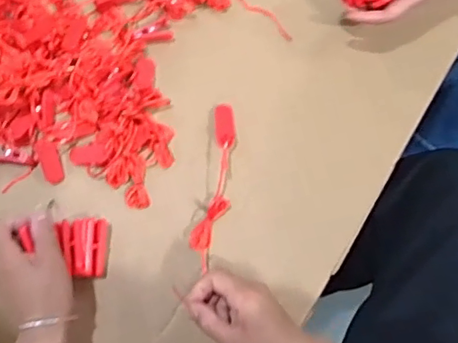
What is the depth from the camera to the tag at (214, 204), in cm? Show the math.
Edge pixels: (230, 105), (200, 272)
True size across the line of sight ≈ 18.5 cm
Size in the image = √((230 − 200)² + (272 − 105)²) = 170 px
Focal length ≈ 510 px
Distance = focal length × true size ÷ size in the image = 510 × 18.5 ÷ 170 = 55.5 cm
